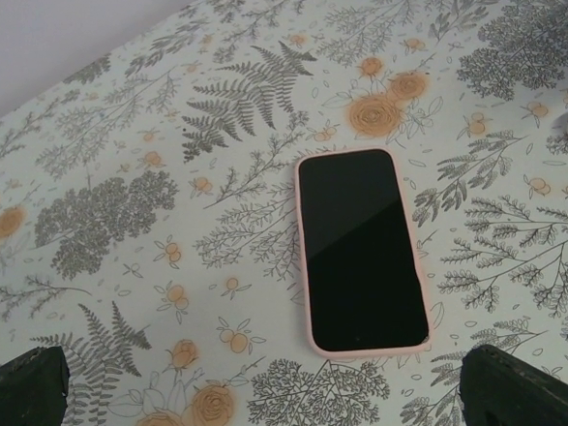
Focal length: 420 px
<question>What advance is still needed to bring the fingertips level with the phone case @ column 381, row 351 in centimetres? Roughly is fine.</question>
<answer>Still 12 cm.</answer>
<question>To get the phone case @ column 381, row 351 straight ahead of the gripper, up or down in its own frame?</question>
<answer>For pointing at the phone case @ column 381, row 351, the required vertical shift in the tool frame is down.</answer>
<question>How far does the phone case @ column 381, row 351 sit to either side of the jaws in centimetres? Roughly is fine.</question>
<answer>For the phone case @ column 381, row 351: 7 cm to the right.</answer>
